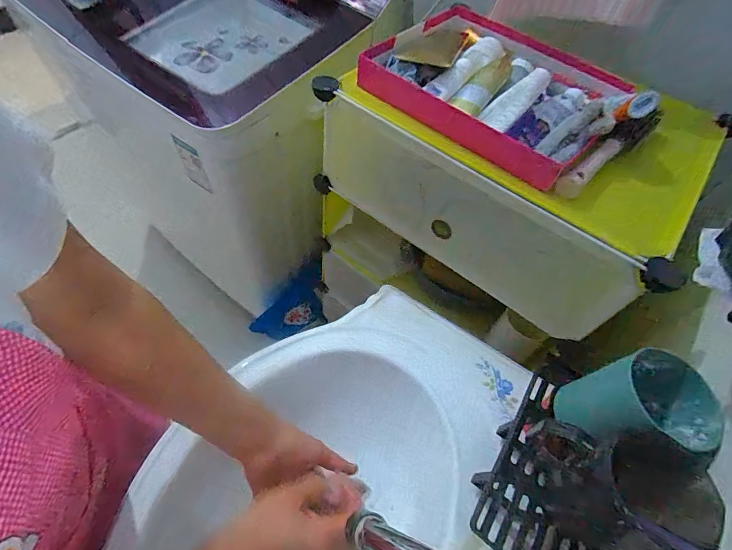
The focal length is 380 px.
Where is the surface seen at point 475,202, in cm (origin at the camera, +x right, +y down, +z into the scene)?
(13.4, -8.8, 46.8)

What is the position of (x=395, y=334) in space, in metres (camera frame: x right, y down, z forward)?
(0.043, 0.086, 0.549)

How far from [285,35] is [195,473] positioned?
72.2 centimetres

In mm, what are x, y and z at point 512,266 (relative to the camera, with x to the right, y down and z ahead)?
(187, -10, 491)

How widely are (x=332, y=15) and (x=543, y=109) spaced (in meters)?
0.42

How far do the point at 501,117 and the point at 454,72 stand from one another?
84mm

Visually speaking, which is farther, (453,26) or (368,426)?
(453,26)

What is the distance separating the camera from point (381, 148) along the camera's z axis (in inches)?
20.23

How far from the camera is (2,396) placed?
0.20 metres

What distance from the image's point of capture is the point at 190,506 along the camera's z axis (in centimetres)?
50.2

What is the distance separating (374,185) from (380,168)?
1.36 inches

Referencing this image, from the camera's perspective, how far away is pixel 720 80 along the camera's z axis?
568 millimetres

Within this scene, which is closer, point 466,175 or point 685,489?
point 685,489

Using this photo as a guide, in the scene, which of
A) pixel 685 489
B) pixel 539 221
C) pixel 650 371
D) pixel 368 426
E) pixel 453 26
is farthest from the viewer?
pixel 453 26

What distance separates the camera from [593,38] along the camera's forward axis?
0.58m

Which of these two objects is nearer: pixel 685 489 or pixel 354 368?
pixel 685 489

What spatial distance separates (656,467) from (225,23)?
863mm

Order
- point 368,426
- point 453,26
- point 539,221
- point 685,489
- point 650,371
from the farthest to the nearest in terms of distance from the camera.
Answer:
point 453,26 > point 368,426 > point 539,221 > point 650,371 > point 685,489

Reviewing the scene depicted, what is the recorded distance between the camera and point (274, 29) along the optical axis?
2.227 ft

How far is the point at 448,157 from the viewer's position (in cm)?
45.2

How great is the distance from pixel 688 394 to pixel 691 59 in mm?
506

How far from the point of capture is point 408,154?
0.49 meters

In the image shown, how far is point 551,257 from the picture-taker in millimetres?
442
